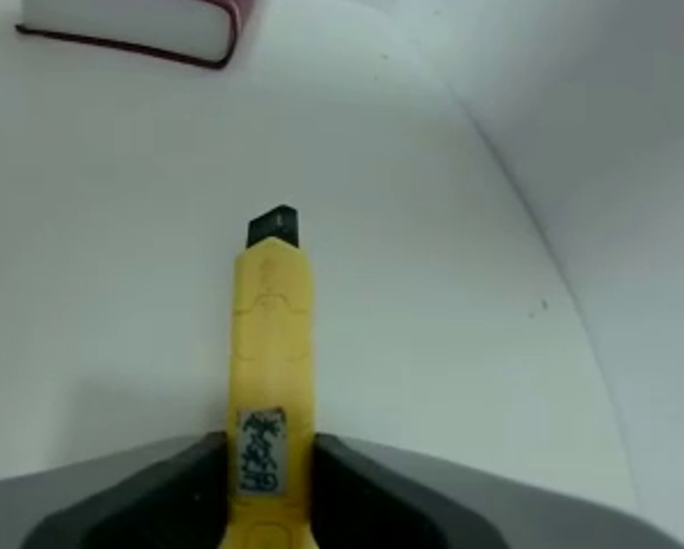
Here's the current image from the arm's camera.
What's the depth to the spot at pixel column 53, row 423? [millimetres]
Roughly 86 mm
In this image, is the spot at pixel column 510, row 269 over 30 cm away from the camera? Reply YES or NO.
NO
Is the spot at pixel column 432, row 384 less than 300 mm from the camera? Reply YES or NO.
YES
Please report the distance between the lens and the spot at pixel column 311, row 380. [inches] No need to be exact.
Roughly 5 in
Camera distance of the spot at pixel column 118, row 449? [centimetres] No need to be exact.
Roughly 9 cm
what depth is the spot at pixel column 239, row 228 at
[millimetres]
Roughly 153 mm
